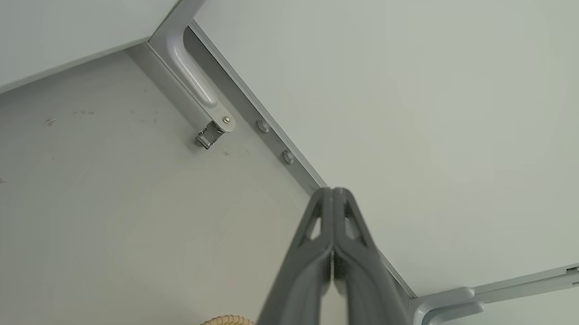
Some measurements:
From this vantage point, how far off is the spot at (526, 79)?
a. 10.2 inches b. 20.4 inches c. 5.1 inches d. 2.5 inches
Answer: b
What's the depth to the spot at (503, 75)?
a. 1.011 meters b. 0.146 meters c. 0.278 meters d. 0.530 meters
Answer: d
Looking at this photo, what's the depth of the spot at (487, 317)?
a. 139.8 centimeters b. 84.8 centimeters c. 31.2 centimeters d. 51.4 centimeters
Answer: b
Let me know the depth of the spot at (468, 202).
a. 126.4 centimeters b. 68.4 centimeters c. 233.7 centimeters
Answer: b
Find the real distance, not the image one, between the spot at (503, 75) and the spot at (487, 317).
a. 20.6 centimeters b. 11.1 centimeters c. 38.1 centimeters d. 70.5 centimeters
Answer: d
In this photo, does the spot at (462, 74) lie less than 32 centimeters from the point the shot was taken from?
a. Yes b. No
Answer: b
